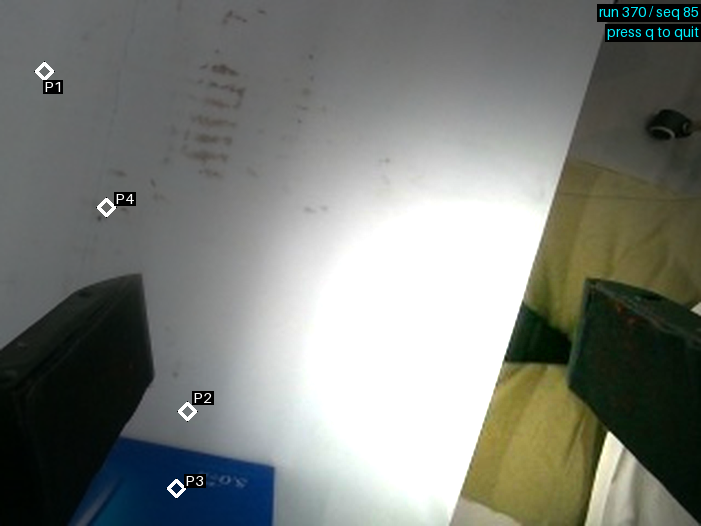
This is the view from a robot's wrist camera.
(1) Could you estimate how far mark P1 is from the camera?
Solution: 28.5 centimeters
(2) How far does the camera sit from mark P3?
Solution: 26.4 centimeters
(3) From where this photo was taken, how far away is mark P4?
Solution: 29.8 centimeters
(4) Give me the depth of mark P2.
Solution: 31.9 centimeters
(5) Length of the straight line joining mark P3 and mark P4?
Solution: 18.0 centimeters
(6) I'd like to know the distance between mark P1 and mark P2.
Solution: 24.1 centimeters
